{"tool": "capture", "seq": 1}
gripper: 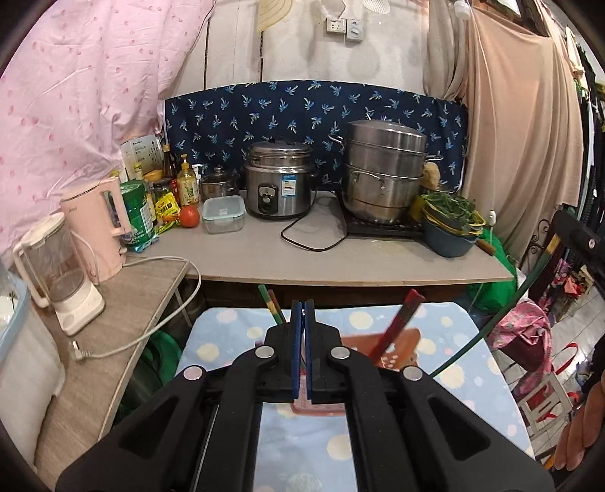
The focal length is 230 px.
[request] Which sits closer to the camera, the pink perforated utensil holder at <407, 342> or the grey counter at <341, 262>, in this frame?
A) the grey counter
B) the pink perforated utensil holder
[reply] B
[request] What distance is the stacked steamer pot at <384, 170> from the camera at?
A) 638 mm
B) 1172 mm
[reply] A
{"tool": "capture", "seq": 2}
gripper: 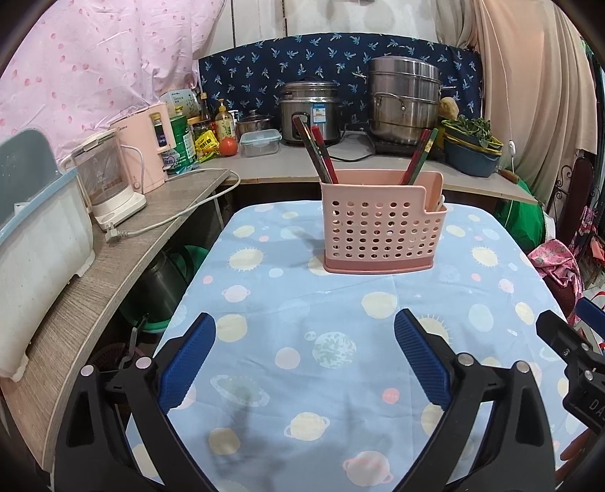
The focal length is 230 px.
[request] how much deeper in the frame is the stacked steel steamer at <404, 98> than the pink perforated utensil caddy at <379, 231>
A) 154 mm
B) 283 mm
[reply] B
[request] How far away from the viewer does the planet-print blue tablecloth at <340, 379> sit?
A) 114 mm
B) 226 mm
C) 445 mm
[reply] B
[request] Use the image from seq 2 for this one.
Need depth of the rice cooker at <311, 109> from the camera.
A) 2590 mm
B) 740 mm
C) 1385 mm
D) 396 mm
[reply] B
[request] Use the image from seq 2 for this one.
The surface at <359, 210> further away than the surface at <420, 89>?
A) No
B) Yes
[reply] A
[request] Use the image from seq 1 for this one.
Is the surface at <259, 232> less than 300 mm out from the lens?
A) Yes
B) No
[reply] B
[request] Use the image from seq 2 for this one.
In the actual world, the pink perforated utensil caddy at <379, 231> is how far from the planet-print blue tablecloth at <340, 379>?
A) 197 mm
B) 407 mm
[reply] A
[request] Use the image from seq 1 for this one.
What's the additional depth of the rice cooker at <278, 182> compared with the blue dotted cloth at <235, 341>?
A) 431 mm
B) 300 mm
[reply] B
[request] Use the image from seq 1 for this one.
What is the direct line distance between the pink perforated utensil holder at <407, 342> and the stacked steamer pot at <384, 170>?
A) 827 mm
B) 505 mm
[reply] B
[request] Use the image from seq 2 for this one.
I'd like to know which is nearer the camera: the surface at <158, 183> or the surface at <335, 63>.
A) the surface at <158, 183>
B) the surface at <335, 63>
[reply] A
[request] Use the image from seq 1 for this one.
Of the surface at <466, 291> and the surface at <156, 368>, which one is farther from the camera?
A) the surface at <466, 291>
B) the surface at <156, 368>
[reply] A
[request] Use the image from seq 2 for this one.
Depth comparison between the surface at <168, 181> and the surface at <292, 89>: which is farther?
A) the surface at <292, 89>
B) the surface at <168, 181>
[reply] A
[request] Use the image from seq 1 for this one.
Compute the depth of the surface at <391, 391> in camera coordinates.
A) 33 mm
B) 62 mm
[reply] B
